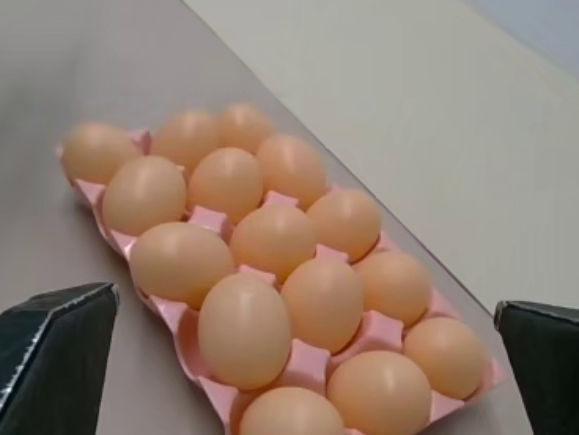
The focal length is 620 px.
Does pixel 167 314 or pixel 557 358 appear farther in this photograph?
pixel 167 314

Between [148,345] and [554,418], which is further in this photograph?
[148,345]

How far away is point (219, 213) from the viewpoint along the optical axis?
0.324 meters

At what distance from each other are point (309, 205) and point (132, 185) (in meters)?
0.099

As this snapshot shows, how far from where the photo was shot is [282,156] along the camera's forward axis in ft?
1.171

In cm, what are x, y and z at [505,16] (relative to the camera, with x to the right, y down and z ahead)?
(24.4, -22.5, 73.1)

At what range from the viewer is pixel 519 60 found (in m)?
0.720

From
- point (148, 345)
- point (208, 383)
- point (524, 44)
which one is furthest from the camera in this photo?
point (524, 44)

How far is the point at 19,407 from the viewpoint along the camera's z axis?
0.197 feet

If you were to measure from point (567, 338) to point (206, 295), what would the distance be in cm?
19.9

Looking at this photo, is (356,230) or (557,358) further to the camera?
(356,230)

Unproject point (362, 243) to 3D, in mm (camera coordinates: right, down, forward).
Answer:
(38, 14, 330)

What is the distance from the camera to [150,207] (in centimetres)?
30.4

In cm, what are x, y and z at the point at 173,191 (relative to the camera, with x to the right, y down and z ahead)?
(-5.9, -1.3, 31.7)

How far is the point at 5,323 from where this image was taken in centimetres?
7.0

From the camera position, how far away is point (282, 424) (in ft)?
0.744

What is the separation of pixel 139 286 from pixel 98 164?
0.304 feet

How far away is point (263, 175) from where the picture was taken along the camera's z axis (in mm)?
352

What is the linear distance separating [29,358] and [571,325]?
66mm

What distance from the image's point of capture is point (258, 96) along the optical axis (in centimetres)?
50.1

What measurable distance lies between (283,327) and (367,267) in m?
0.072

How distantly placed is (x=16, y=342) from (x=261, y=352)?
184 mm

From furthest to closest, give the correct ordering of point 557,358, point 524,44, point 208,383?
point 524,44 → point 208,383 → point 557,358
